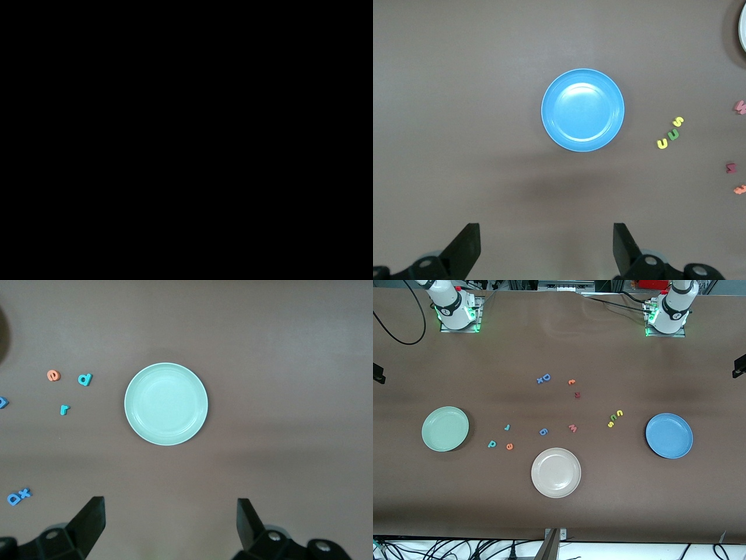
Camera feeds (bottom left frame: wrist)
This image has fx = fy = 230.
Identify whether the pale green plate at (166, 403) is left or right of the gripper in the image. Left.
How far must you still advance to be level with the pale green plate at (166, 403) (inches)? 15.9 inches.
